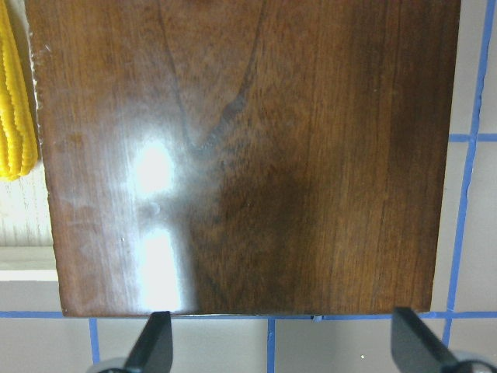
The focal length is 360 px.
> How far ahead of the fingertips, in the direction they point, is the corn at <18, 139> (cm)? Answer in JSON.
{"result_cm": 12.9}
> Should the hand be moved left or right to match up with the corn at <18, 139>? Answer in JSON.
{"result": "left"}
